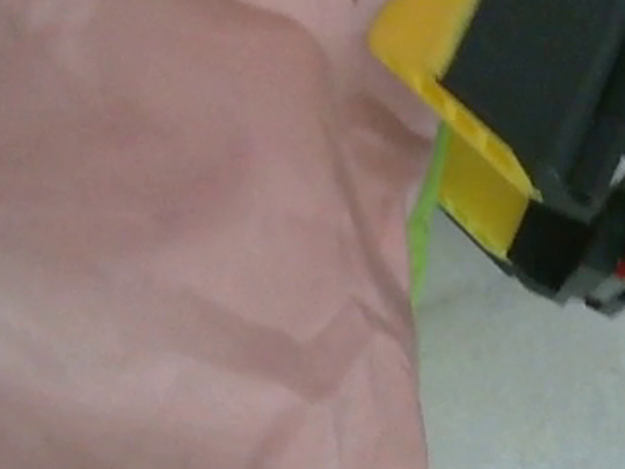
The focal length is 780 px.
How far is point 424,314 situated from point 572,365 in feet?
0.275

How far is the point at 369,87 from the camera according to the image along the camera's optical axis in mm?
208

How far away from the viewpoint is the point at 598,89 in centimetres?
16.9

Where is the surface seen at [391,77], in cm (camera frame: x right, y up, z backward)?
(2.2, 4.3, -21.2)

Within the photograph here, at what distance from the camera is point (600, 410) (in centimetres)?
33.6

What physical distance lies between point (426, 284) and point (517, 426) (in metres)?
0.073

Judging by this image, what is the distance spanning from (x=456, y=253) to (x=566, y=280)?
0.077m

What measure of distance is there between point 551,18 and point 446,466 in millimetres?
184

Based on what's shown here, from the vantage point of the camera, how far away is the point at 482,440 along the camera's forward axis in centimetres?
30.3

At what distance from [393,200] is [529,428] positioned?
0.152 m

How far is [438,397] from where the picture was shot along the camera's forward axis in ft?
0.969

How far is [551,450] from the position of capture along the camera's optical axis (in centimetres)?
32.0

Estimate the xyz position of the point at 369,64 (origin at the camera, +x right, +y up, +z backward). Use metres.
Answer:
(0.016, 0.045, -0.207)

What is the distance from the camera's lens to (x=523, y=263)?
0.253m

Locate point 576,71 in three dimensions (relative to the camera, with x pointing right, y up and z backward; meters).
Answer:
(0.059, 0.036, -0.169)

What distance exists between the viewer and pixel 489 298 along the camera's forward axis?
31.3 centimetres

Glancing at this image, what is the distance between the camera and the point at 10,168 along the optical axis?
6.51 inches
